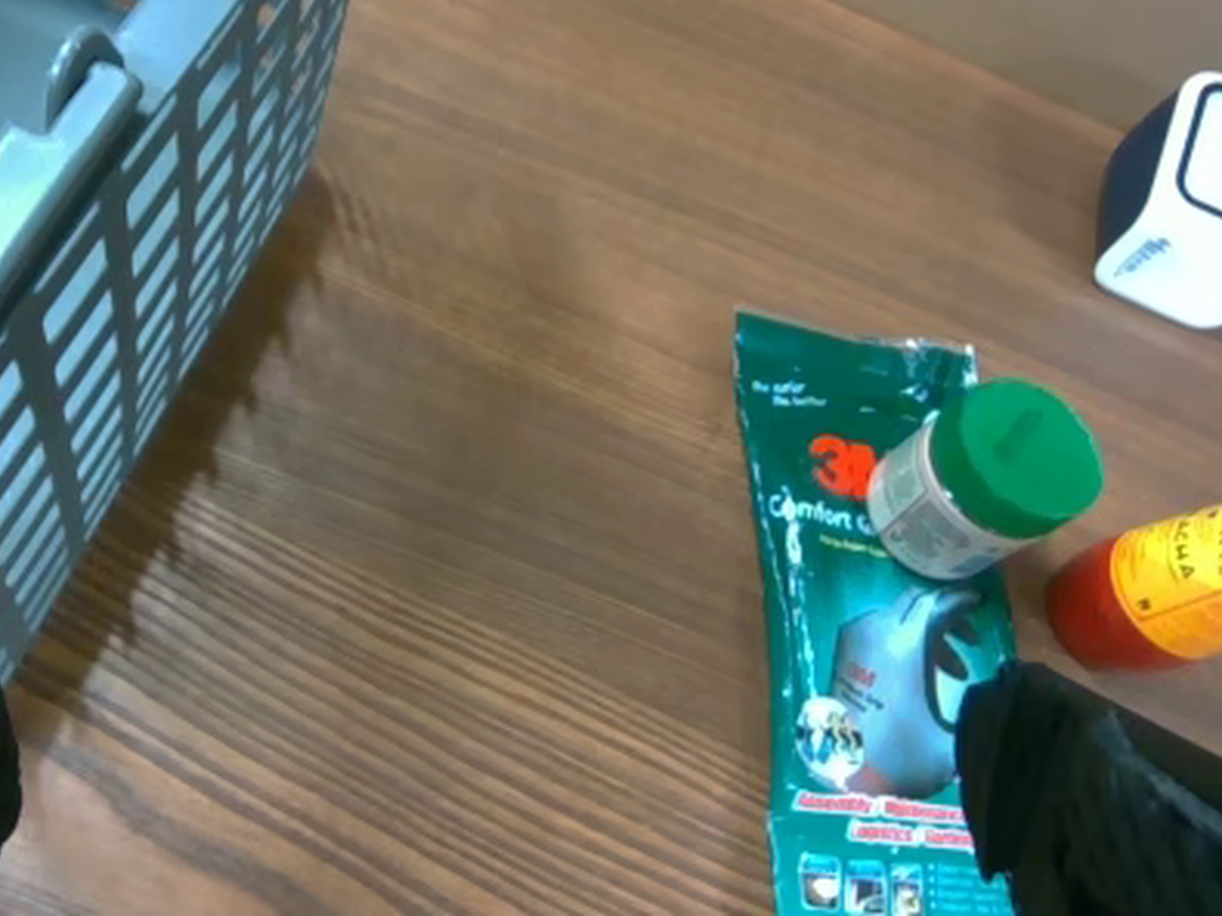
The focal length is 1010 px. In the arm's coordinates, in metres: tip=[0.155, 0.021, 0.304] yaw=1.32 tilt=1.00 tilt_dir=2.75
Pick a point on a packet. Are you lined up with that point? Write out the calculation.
Packet: at (886, 639)
Going straight down, the gripper lands at: (308, 881)
Error right in the image: about 0.245 m
Error up in the image: about 0.100 m
Image right, in the arm's axes = (cos(yaw), sin(yaw)) = (cos(1.32), sin(1.32)) = (0.248, 0.969)
Image up, in the arm's axes = (-sin(yaw), cos(yaw)) = (-0.969, 0.248)
Move = error right * image right + error up * image up = 0.245 * (0.248, 0.969) + 0.100 * (-0.969, 0.248) = (-0.036, 0.262) m
Goal = tip + move = (0.155, 0.021) + (-0.036, 0.262) = (0.119, 0.283) m
Distance to move = sqrt((-0.036)^2 + 0.262^2) = 0.264 m
Lined up (within 0.02 m)? 0.264 >= 0.02, so no
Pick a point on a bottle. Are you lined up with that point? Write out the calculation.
Bottle: at (1211, 577)
Going straight down, the gripper lands at: (308, 881)
Error right in the image: about 0.348 m
Error up in the image: about 0.112 m
Image right, in the arm's axes = (cos(yaw), sin(yaw)) = (cos(1.32), sin(1.32)) = (0.248, 0.969)
Image up, in the arm's axes = (-sin(yaw), cos(yaw)) = (-0.969, 0.248)
Move = error right * image right + error up * image up = 0.348 * (0.248, 0.969) + 0.112 * (-0.969, 0.248) = (-0.022, 0.365) m
Goal = tip + move = (0.155, 0.021) + (-0.022, 0.365) = (0.133, 0.386) m
Distance to move = sqrt((-0.022)^2 + 0.365^2) = 0.366 m
Lined up (within 0.02 m)? 0.366 >= 0.02, so no
